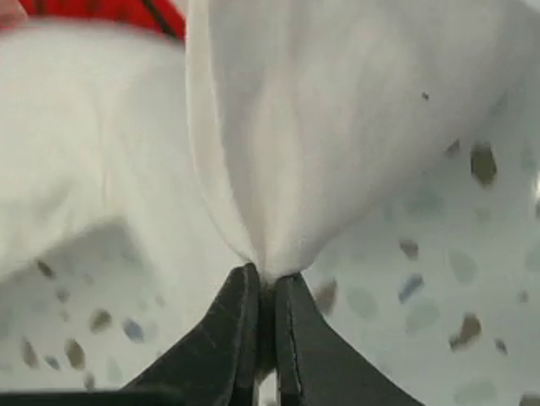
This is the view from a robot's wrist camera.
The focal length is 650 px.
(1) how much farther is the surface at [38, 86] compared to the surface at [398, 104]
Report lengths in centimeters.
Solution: 17.3cm, approximately.
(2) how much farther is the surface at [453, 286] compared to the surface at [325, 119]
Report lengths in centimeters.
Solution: 16.0cm, approximately.
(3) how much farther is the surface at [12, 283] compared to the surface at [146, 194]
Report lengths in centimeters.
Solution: 11.8cm, approximately.
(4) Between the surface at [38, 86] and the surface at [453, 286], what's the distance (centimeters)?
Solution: 23.8cm or so.
